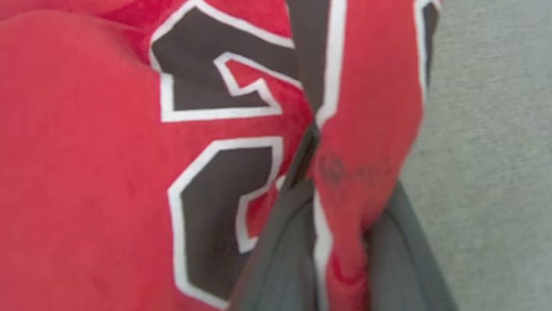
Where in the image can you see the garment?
[31, 143]

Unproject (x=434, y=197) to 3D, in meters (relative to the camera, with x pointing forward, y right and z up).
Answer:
(0.163, 0.069, -0.019)

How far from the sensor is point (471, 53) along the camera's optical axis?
0.167m

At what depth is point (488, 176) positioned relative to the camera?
16.4cm

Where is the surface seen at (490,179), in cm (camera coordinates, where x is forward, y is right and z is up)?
(16.3, 9.7, -1.1)

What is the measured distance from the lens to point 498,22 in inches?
6.63

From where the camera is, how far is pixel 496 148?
0.164 m

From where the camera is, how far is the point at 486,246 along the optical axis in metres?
0.161

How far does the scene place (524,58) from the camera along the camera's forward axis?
166 millimetres

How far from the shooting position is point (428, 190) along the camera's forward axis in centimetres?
16.2

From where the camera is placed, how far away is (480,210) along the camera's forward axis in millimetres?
163
